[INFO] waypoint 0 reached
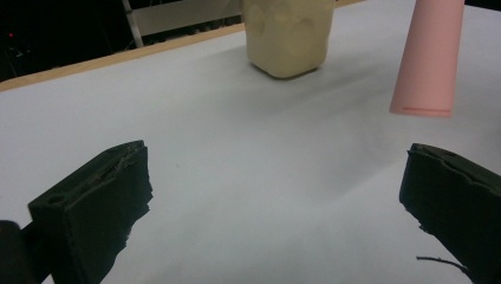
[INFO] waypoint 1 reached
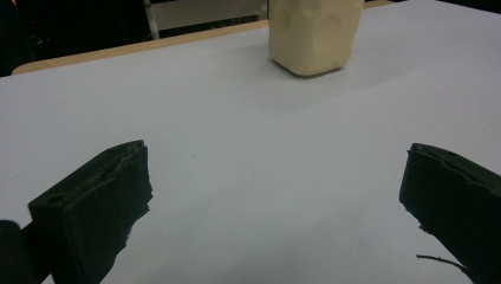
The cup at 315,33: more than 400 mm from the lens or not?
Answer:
No
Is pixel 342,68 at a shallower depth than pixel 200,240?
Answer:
No
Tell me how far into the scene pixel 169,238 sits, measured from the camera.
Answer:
It's about 155 mm away.
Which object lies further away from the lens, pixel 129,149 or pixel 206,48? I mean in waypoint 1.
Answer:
That's pixel 206,48.
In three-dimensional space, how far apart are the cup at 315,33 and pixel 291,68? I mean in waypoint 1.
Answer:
Close to 48 mm.
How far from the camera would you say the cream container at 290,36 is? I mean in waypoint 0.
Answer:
It's 270 mm away.
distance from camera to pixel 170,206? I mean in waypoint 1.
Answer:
Estimated at 172 mm.
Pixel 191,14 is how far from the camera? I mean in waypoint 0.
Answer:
About 1608 mm.
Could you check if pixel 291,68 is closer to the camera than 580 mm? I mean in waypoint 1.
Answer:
Yes
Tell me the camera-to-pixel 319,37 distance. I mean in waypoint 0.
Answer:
Around 291 mm.
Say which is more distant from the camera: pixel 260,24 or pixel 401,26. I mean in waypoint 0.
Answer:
Pixel 401,26, it's more distant.
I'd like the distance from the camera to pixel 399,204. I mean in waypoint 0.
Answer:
That's 176 mm.
